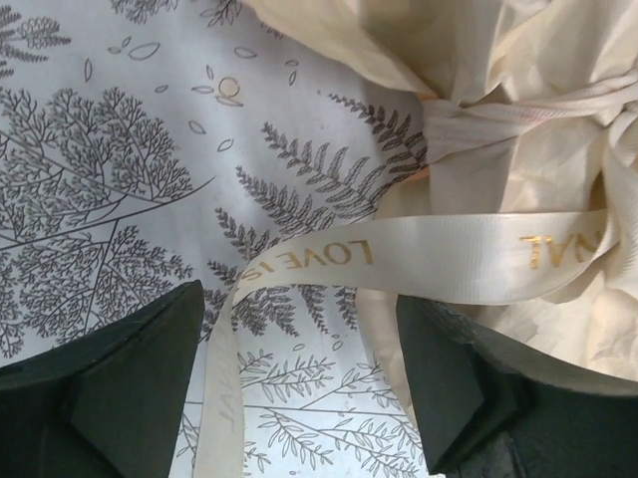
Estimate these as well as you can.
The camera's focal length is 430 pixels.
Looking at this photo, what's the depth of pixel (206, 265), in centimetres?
It's about 16.8 centimetres away.

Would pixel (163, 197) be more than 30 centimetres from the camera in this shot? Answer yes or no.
No.

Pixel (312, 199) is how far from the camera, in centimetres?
It's about 17.3 centimetres away.

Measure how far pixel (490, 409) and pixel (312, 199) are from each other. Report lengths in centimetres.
That's roughly 11.3 centimetres.

